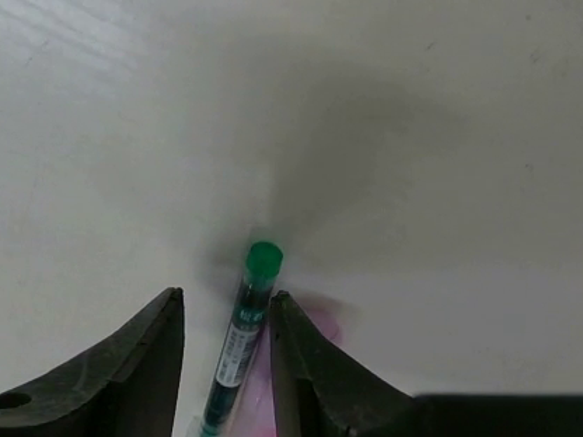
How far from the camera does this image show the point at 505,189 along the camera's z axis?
0.14m

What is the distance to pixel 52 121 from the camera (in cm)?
12.8

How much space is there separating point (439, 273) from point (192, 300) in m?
0.07

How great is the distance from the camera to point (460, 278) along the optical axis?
161mm

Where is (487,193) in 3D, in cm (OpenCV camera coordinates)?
(4.9, -0.6, 14.2)

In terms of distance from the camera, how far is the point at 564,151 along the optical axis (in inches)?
5.27

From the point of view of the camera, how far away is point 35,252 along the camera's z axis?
0.16 meters

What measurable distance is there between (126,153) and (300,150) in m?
0.04

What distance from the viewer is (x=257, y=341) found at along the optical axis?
0.559ft

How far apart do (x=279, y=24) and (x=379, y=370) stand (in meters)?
0.12

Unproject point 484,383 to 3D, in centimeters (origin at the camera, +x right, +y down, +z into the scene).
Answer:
(6.6, 5.7, 19.4)

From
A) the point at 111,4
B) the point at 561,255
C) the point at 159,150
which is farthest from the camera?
the point at 561,255

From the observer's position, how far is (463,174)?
0.453 ft

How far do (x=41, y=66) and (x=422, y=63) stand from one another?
0.274 feet

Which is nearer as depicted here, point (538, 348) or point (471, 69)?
point (471, 69)

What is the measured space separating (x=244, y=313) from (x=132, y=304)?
3.8 cm

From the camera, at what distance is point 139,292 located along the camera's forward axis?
0.547 ft

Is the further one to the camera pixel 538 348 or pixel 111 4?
pixel 538 348

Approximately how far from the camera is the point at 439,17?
0.372ft

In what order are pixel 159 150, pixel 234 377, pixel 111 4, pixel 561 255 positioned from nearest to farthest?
1. pixel 111 4
2. pixel 159 150
3. pixel 561 255
4. pixel 234 377

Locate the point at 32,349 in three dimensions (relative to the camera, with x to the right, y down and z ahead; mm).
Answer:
(-92, 47, 187)

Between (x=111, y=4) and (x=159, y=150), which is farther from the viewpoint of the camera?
(x=159, y=150)
